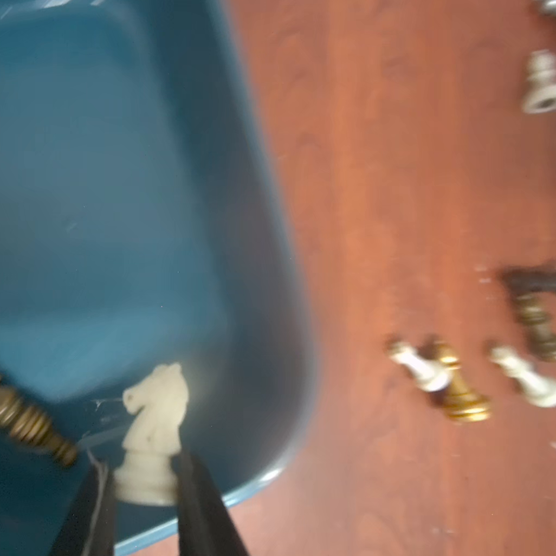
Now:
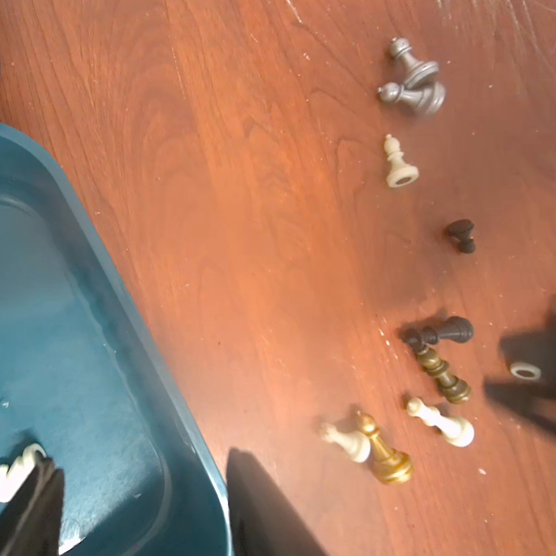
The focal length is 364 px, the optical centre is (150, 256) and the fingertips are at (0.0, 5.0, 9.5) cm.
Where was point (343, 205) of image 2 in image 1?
[466, 117]
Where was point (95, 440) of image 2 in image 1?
[156, 290]
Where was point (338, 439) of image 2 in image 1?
[410, 362]
